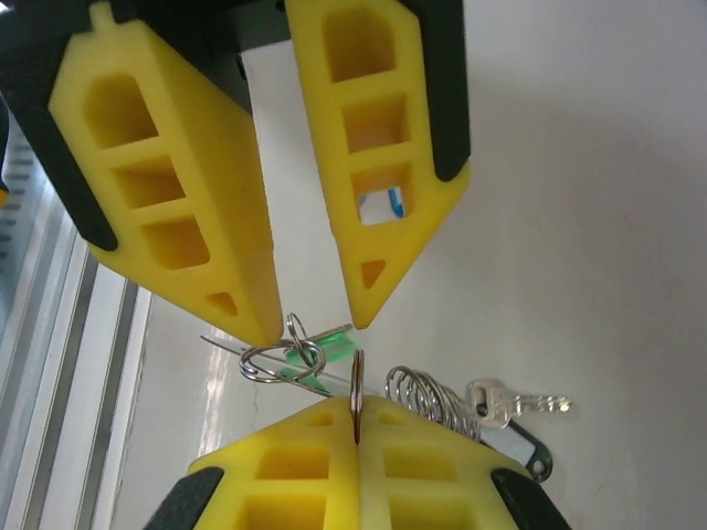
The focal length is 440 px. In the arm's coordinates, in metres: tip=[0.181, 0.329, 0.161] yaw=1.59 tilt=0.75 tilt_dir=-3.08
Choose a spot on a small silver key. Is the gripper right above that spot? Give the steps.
Small silver key: pixel (497, 403)
Where the gripper would land: (365, 403)
Gap right in the image ≈ 0.071 m
Gap up in the image ≈ 0.001 m
Image right, in the arm's axes = (cos(yaw), sin(yaw)) = (cos(1.59), sin(1.59)) = (-0.019, 1.000)
Image up, in the arm's axes = (-sin(yaw), cos(yaw)) = (-1.000, -0.019)
Move = gap right × image right + gap up × image up = 0.071 × (-0.019, 1.000) + 0.001 × (-1.000, -0.019) = (-0.002, 0.071) m
New position = tip + move = (0.181, 0.329) + (-0.002, 0.071) = (0.179, 0.400) m
Distance to move = √((-0.002)² + 0.071²) = 0.071 m
Lined up (within 0.02 m)? 0.071 ≥ 0.02, so no
